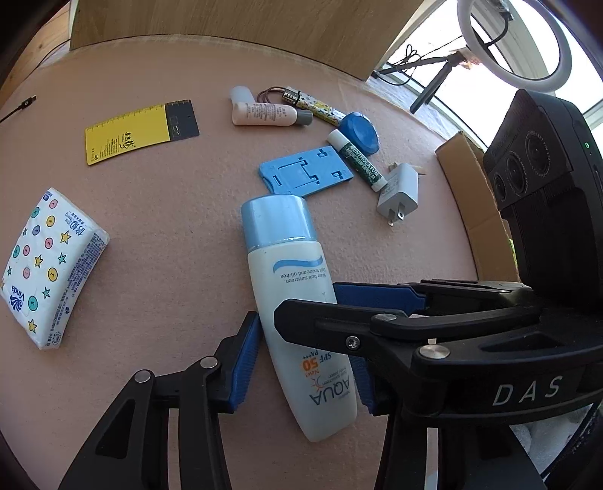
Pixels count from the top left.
Which object, the blue lid at 360,127 or the blue phone stand at 305,175, has more distance to the camera?

The farther one is the blue lid.

Which object, the lip balm at 357,157 or the small lotion tube at 268,112, has more distance to the camera?

The farther one is the lip balm.

Which object, the lighter at 317,106 or the surface at 279,271, has more distance to the camera?

The farther one is the lighter at 317,106.

Which object, the surface at 336,324 or the surface at 269,83, has more distance to the camera?

The farther one is the surface at 269,83.

Which object, the white sunscreen bottle at 287,271 or the white charger at 400,191, has more distance to the camera?

The farther one is the white charger.

Which object, the pink felt table at 158,233 or the surface at 390,238, has more distance to the camera?

The farther one is the surface at 390,238.

